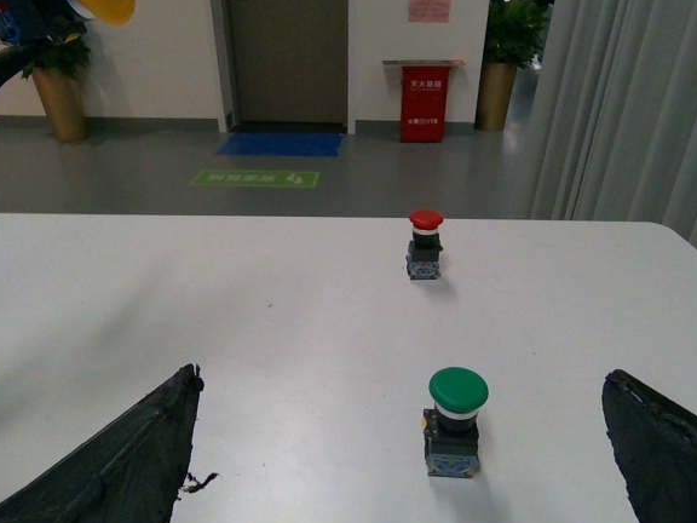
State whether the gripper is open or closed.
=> Open
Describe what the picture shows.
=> Two push buttons, one with a green cap and one with a red cap, stand on a white table between dark gripper fingers, with a door, a red box and potted plants in the background.
Could you estimate how far the red-capped button at (425, 242) is from the camera? No need to be exact. Tell me briefly.
=> It's about 540 mm away.
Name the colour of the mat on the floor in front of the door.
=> Blue
How far off is the white table at (268, 342) from whoever took this picture? No need to be exact. Tell me briefly.
=> Its depth is about 465 mm.
